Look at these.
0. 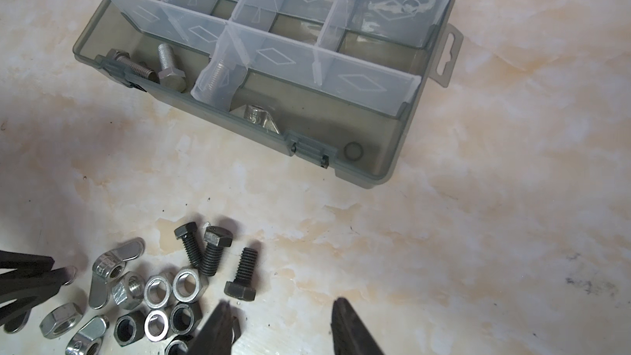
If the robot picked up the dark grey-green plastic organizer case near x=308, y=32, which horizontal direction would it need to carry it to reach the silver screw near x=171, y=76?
left
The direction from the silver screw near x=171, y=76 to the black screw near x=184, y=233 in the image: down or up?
down
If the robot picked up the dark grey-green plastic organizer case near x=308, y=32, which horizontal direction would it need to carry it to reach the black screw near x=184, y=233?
left
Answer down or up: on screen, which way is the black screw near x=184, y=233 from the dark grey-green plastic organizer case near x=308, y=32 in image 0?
down
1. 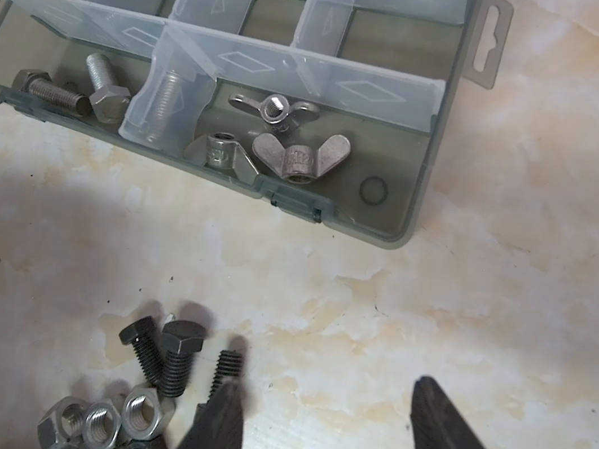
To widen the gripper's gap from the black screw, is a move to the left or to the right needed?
right
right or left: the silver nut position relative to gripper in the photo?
left
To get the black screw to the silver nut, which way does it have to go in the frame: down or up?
down
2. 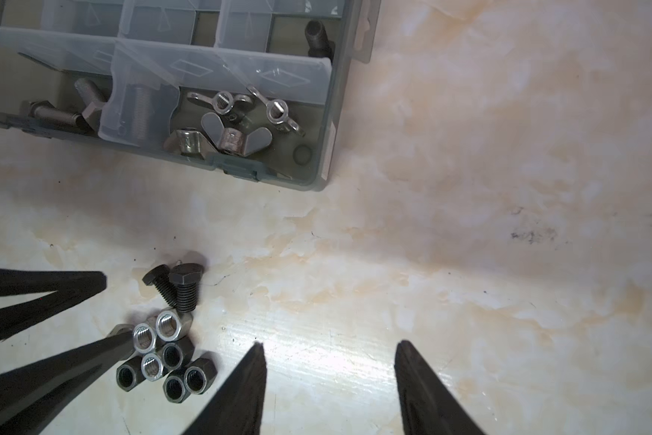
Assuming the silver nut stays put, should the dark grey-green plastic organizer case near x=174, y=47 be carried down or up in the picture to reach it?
down
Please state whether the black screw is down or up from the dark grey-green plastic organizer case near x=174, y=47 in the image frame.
down
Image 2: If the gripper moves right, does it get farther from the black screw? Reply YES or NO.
YES
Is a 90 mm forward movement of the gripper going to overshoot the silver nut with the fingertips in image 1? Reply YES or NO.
YES
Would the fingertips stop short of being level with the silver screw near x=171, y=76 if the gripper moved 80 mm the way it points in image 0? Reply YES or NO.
YES
